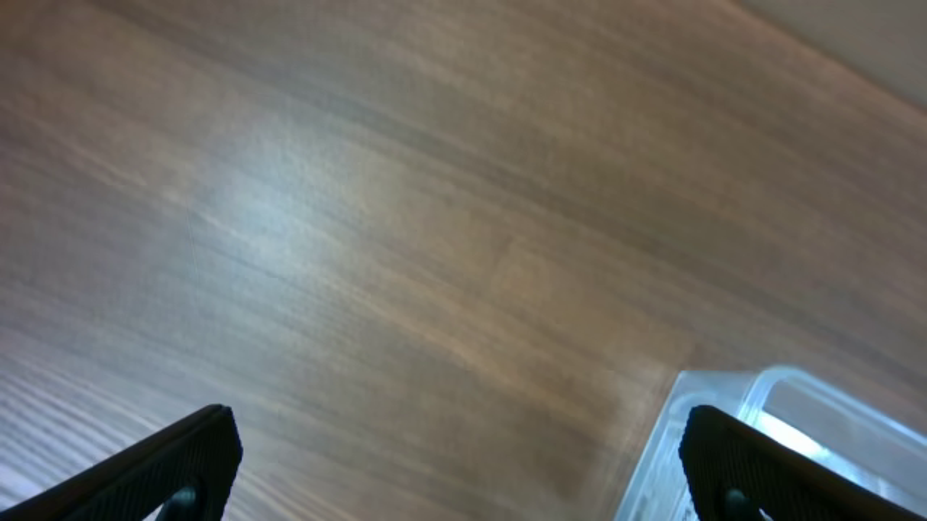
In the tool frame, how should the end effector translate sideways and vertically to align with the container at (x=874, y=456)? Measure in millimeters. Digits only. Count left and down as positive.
(-322, 226)
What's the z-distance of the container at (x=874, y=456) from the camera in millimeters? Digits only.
366
